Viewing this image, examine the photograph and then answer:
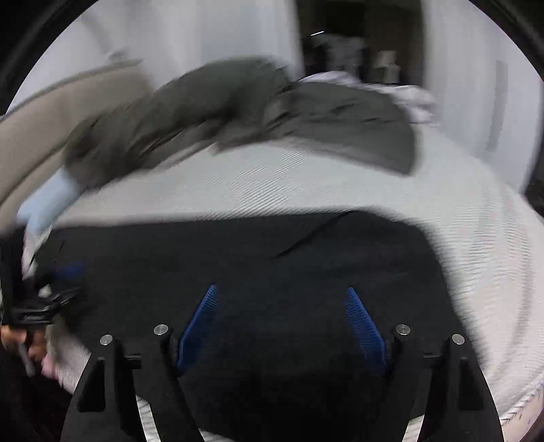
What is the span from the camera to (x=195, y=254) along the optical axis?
26.7 centimetres

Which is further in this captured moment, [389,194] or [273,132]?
[273,132]

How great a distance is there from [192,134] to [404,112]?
90.5cm

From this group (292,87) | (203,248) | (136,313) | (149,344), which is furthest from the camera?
(292,87)

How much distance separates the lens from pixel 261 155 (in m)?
0.563

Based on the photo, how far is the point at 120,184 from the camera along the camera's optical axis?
0.584 m

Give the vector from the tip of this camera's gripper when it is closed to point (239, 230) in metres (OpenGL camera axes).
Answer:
(-0.059, 0.039, -0.165)

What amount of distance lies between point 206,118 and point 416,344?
92.8 cm

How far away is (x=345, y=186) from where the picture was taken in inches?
15.38

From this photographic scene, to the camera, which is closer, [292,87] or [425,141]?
[425,141]

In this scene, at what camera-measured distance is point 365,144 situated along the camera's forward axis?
499 mm

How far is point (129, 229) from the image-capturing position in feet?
1.074

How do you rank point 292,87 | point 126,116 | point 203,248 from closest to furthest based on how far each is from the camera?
point 203,248
point 126,116
point 292,87

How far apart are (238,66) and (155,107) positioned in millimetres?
382

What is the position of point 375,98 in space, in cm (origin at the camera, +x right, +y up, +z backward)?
(42.4, 59.4, -72.3)

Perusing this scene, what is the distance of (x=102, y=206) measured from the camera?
0.471 m

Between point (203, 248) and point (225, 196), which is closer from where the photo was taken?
point (203, 248)

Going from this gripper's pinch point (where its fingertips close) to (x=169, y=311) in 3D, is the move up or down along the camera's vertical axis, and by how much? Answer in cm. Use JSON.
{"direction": "down", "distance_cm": 5.3}

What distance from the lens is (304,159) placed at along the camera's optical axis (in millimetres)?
510

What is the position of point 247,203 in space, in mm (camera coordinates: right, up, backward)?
(-59, 51, -377)

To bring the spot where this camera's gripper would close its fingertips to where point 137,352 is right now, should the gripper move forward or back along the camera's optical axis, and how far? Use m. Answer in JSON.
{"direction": "back", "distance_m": 0.073}

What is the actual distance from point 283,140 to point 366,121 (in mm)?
314

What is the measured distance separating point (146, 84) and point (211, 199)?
7.393 ft

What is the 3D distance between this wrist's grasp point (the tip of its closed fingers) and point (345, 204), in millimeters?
255

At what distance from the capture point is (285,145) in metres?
0.611

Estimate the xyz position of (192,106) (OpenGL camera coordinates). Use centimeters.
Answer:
(-35.7, 51.2, -69.6)

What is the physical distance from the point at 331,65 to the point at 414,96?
2441mm
